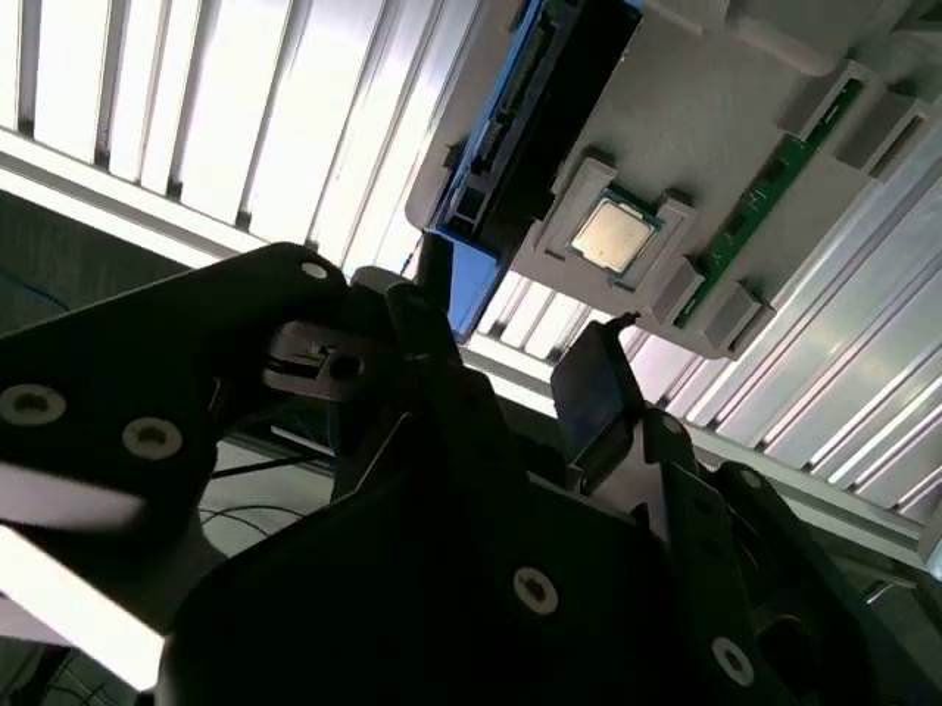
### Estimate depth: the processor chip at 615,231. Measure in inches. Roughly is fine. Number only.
12

